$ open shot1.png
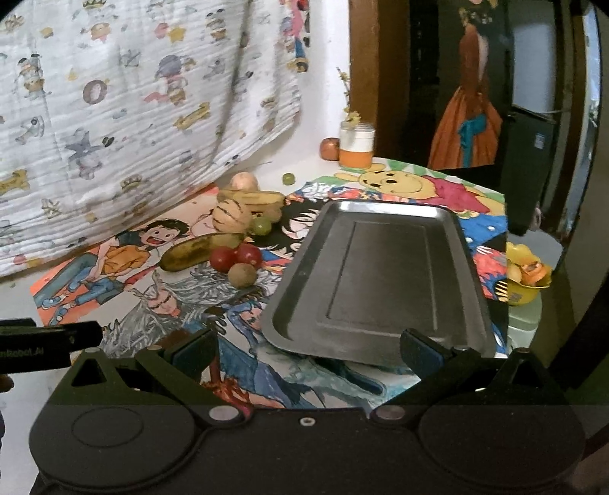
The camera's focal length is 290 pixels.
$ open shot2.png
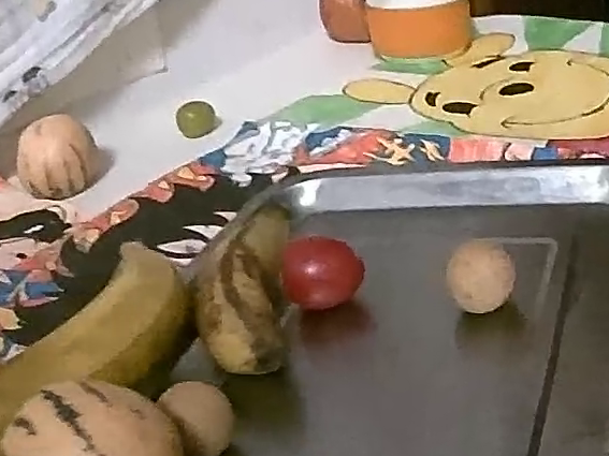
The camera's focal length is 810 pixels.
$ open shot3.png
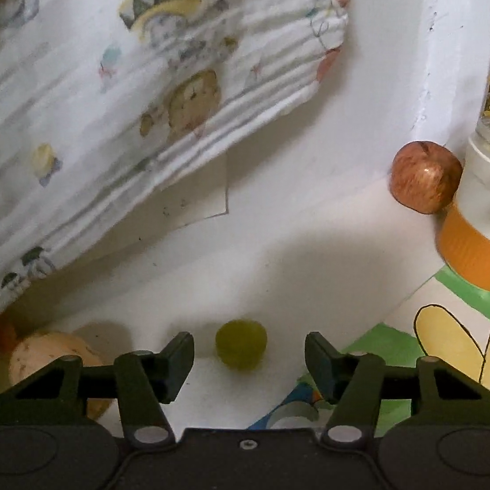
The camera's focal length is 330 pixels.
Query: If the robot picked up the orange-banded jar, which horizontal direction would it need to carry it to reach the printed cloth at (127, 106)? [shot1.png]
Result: Left
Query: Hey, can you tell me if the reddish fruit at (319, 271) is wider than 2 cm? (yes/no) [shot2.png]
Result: Yes
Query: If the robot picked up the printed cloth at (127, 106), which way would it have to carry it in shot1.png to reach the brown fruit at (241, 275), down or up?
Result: Down
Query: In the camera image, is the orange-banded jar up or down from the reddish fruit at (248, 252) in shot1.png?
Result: Up
